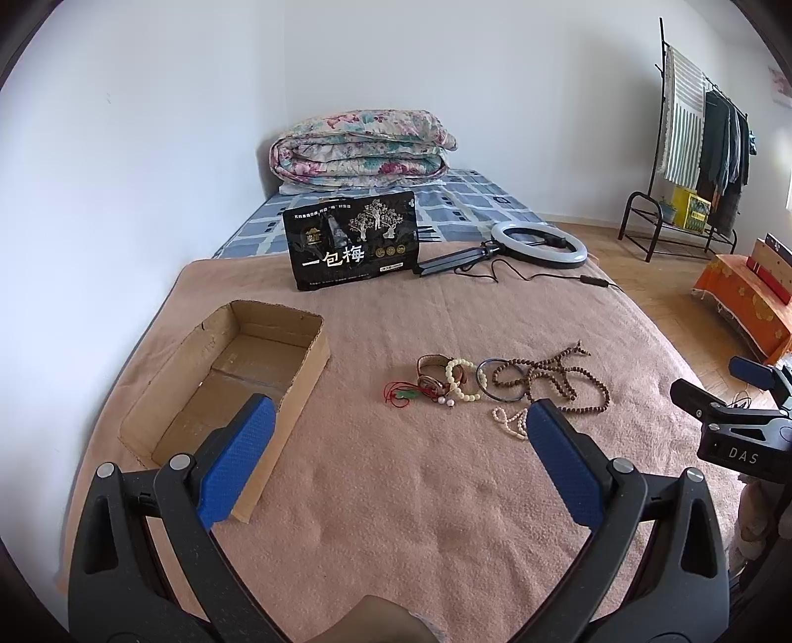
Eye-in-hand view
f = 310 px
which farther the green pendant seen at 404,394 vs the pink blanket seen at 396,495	green pendant
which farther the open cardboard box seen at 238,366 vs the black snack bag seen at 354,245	black snack bag
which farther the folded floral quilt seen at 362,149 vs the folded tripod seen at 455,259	folded floral quilt
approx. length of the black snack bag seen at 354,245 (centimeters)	23.5
